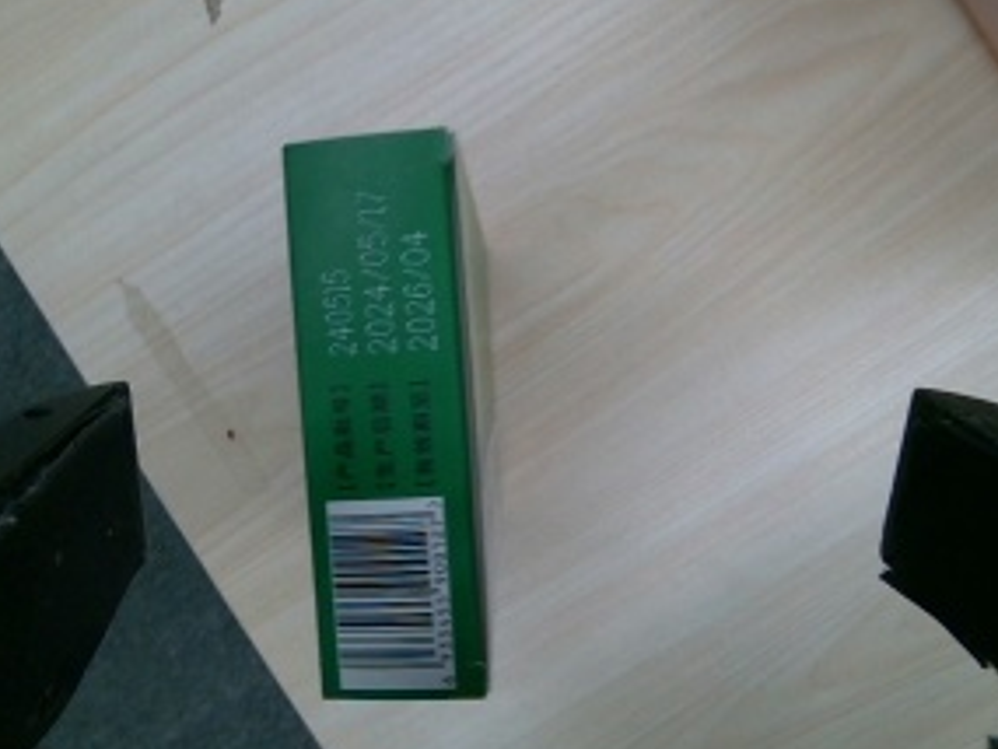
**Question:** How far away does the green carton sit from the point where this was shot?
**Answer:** The camera is 0.124 meters from the green carton.

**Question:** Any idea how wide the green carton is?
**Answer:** 0.028 meters wide.

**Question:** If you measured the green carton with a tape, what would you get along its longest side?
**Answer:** About 0.092 meters, I think.

